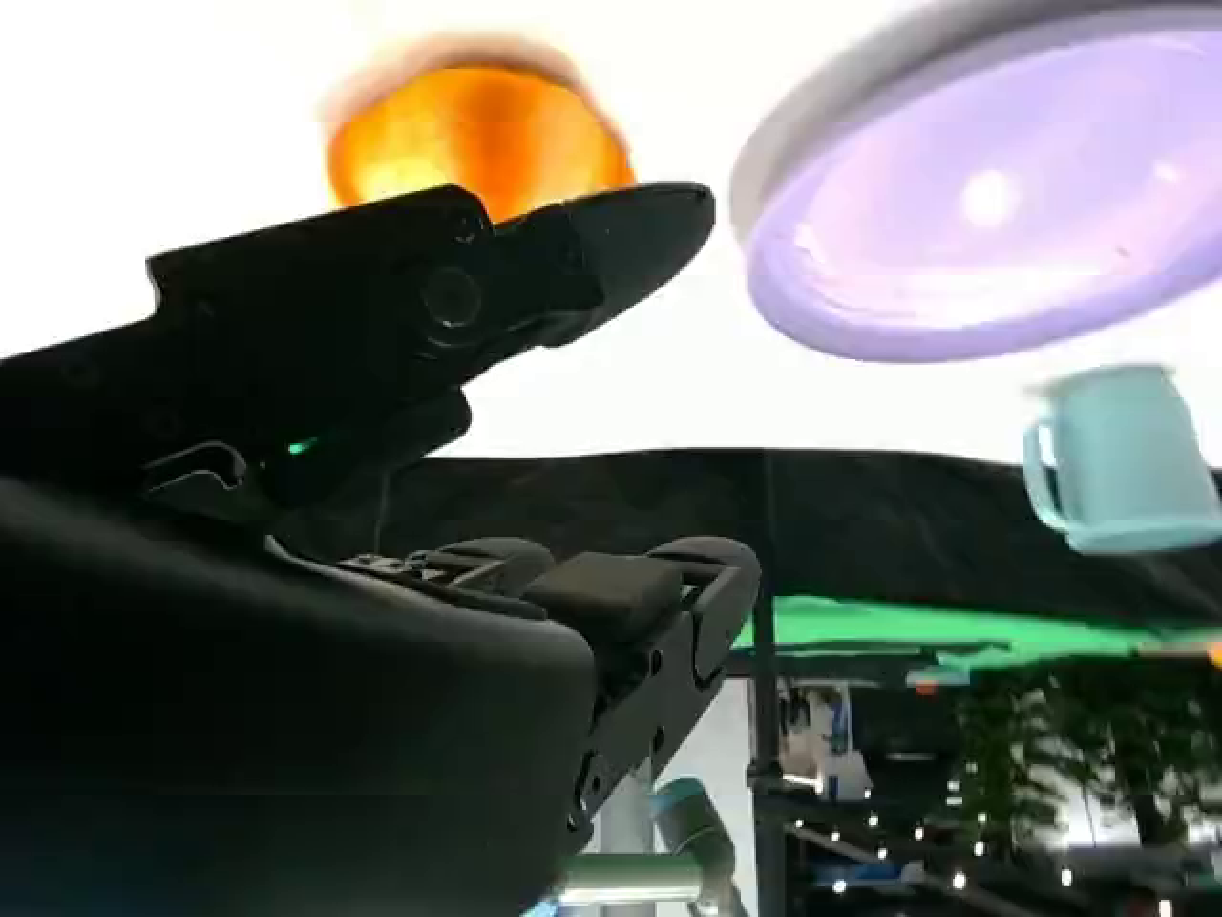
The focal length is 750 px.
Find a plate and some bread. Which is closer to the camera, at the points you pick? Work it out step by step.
Plate: at (993, 201), depth: about 28.8 cm
Bread: at (480, 134), depth: about 23.2 cm
Comparison: 23.2 < 28.8
Closer: bread
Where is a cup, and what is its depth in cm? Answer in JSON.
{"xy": [1127, 461], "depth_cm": 42.1}
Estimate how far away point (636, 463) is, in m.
0.899
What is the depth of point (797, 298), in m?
0.326
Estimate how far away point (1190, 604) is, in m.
0.917
